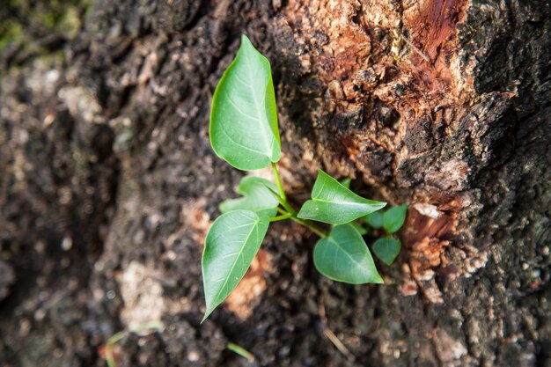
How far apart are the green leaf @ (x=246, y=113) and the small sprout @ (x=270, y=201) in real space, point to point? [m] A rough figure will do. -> Roughly 0.04 m.
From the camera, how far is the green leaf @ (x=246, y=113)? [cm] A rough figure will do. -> Roughly 28 cm.
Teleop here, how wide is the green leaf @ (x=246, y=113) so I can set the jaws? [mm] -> Roughly 28 mm.
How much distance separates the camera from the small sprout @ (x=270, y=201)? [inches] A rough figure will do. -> Roughly 12 in.
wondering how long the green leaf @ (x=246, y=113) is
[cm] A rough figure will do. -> Roughly 6 cm.
